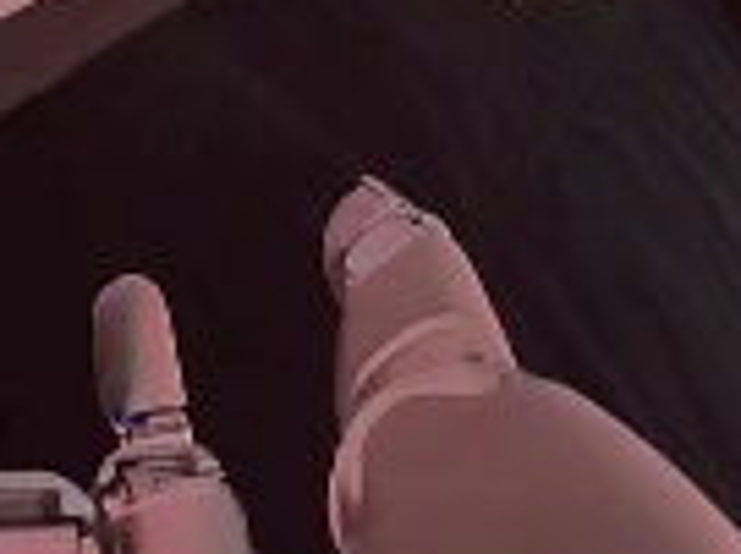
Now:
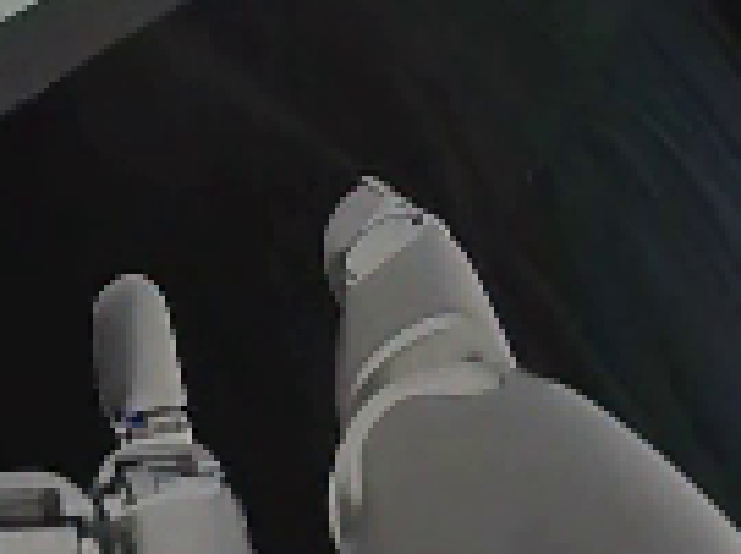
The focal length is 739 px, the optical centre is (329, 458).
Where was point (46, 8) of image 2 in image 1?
[54, 2]
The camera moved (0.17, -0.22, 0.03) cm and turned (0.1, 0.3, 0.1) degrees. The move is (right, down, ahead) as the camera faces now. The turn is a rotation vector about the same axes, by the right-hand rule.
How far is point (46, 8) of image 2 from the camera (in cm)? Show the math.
In image 1: (54, 2)
Lens distortion: too large to triangulate
Depth by eye ≈ 29.5 cm
